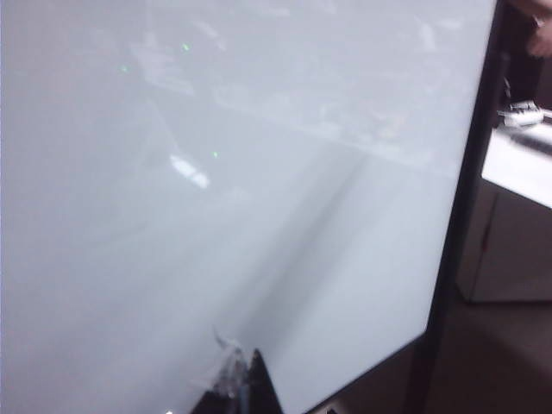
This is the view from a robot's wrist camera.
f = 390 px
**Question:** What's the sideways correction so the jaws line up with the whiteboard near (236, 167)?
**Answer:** Roughly 3.7cm left.

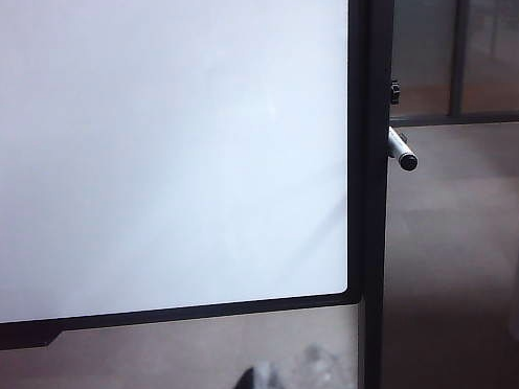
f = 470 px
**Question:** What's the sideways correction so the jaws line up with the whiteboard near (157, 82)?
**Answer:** Roughly 13.1cm left.

